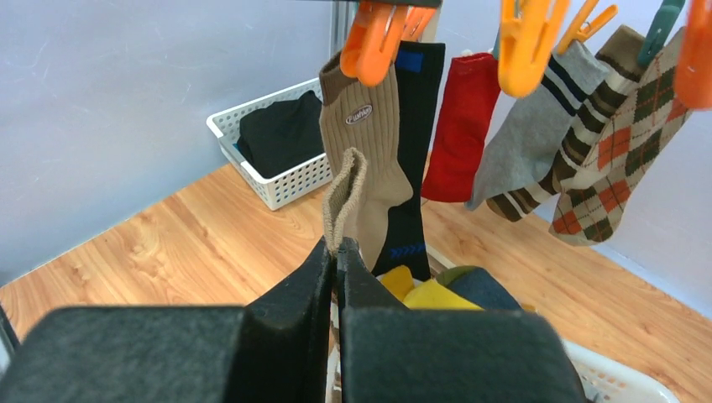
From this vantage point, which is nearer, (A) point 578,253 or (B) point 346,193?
(B) point 346,193

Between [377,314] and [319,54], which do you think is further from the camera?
[319,54]

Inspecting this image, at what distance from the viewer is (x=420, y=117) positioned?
0.331m

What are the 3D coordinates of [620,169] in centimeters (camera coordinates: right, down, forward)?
(30.1, -3.4, 40.2)

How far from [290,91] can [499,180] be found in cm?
44.4

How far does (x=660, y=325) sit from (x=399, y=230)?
0.445m

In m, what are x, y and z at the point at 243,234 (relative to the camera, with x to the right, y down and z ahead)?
(-0.178, 0.057, 0.585)

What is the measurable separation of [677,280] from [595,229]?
0.782 feet

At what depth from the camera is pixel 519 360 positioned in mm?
31

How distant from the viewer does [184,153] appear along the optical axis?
0.648 meters

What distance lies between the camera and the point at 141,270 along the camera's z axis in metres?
0.529

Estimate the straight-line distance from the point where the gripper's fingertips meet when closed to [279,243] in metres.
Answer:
0.448

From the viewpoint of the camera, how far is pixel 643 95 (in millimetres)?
341

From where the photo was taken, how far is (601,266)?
1.958 feet

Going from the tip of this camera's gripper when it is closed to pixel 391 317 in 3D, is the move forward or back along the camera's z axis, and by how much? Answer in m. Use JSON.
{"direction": "back", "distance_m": 0.115}

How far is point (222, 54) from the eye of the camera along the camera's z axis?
0.603 metres

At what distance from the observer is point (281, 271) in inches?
21.58

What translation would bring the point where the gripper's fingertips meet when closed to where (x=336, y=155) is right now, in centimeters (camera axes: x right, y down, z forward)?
(-0.8, -5.5, 14.7)

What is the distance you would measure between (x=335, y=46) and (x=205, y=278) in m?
0.536

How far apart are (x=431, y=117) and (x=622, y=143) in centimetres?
21.7

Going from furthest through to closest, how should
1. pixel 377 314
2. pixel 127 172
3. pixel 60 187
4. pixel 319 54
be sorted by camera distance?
pixel 319 54, pixel 127 172, pixel 60 187, pixel 377 314

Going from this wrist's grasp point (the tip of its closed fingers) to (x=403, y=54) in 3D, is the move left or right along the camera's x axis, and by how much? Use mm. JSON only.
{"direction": "right", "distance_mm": 47}

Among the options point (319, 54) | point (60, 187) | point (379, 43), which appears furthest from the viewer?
point (319, 54)

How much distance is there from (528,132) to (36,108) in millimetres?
623

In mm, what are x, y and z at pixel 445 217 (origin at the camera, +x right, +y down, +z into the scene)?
(164, 32, 641)

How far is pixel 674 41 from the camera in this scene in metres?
0.311

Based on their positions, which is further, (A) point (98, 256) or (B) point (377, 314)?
(A) point (98, 256)
